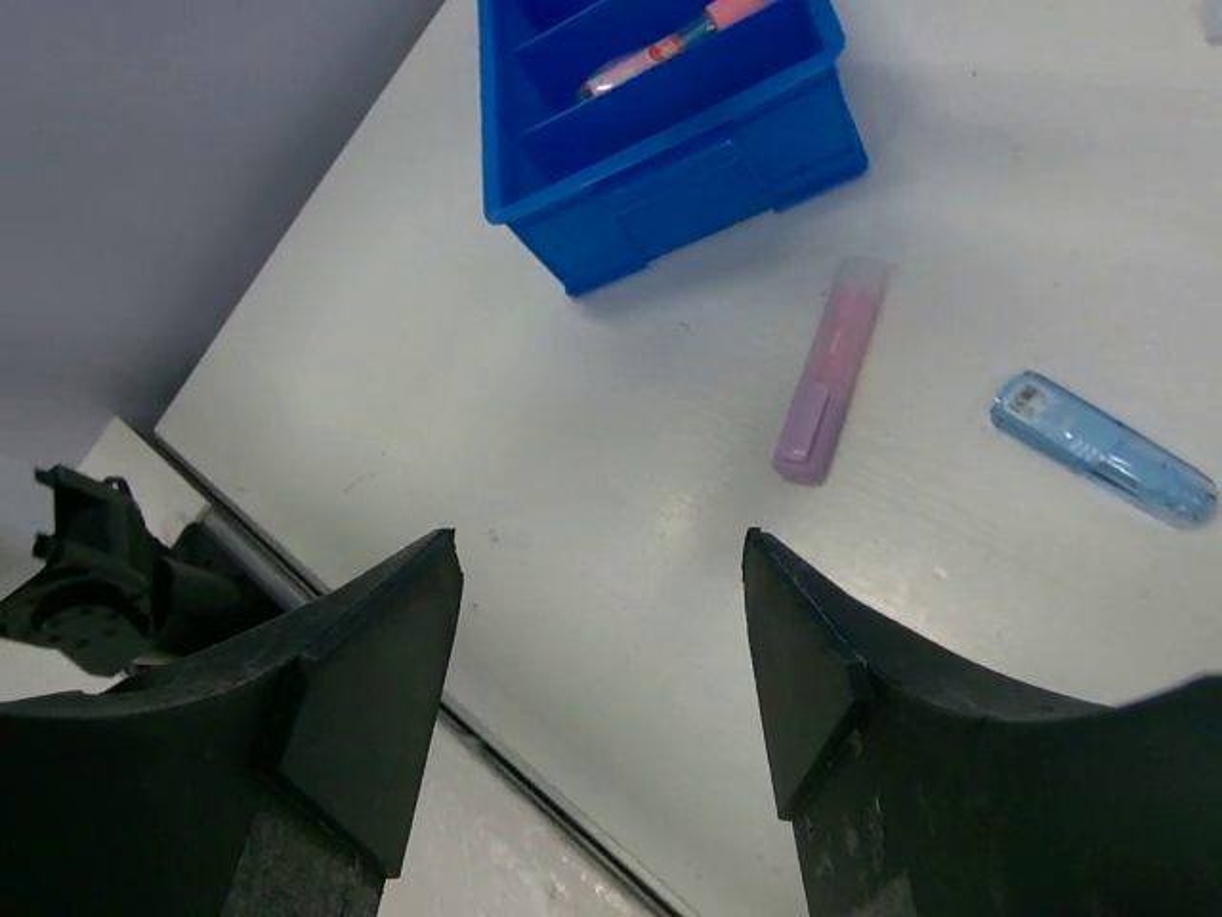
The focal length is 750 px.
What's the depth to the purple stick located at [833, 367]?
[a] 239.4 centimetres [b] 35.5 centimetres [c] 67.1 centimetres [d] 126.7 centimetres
[b]
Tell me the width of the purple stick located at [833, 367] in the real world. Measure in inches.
0.9 inches
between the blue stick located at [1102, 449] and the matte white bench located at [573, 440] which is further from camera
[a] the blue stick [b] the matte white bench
[b]
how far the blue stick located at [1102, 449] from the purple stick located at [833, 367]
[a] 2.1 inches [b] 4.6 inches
[b]
